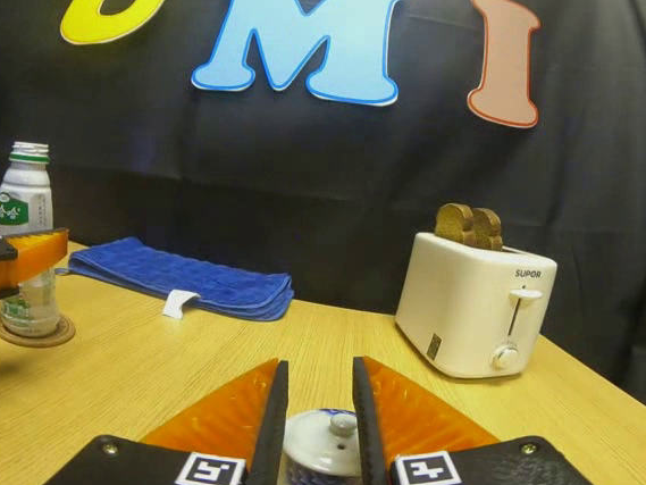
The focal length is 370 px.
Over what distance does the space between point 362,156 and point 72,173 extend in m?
0.56

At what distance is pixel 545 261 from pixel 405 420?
321 millimetres

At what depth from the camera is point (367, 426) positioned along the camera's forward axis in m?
0.10

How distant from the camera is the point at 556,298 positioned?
0.56 meters

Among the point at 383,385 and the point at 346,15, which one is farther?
the point at 346,15

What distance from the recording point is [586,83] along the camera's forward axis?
50.8 centimetres

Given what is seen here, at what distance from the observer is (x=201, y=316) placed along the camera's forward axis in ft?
1.52

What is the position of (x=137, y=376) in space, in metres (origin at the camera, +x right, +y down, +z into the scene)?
(-0.165, 0.142, 0.277)

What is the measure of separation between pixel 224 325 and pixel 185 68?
490 mm

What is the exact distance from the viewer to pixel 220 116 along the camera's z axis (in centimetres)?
55.3

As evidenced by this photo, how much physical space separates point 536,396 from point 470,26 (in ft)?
2.20

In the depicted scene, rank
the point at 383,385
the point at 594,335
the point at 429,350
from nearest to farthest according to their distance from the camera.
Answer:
the point at 383,385 < the point at 429,350 < the point at 594,335

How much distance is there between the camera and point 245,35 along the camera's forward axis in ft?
1.71

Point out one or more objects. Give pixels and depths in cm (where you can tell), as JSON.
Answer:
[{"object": "small white ceramic teapot", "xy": [321, 468]}, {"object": "wooden counter", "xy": [128, 381], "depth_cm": 26.3}]

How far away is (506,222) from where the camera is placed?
0.58 metres

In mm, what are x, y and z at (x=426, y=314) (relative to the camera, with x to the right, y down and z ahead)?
(129, 103, 432)

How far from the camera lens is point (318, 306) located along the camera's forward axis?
0.61m

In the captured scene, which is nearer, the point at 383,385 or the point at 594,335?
the point at 383,385
